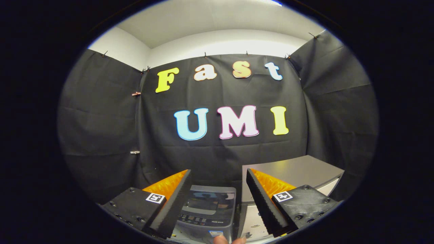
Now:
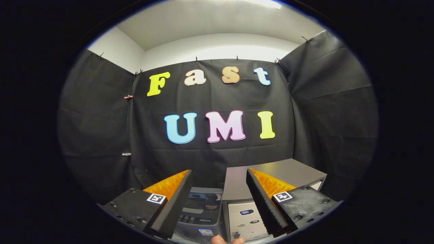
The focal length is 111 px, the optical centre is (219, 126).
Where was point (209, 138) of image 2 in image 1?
[221, 135]
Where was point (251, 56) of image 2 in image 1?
[261, 51]
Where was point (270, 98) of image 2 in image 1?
[282, 93]
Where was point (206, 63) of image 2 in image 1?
[215, 58]
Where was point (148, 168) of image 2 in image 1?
[157, 167]
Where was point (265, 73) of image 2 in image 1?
[277, 68]
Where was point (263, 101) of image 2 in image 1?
[276, 96]
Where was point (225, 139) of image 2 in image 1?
[238, 136]
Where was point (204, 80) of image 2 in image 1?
[214, 74]
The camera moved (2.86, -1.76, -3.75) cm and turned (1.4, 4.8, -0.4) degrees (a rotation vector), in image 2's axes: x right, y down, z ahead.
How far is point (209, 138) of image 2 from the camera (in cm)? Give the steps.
Match in image 1: (221, 135)
Lens distortion: small
Without the rotation = (221, 135) rotated by (-1.4, -4.8, 0.4) degrees = (212, 138)
Disparity in x = 212 - 209 = 3 px, too small to triangulate
Depth by eye ≈ 98.7 cm
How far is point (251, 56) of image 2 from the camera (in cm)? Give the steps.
Match in image 1: (261, 51)
Lens distortion: too large to triangulate
Depth by eye ≈ 112.6 cm
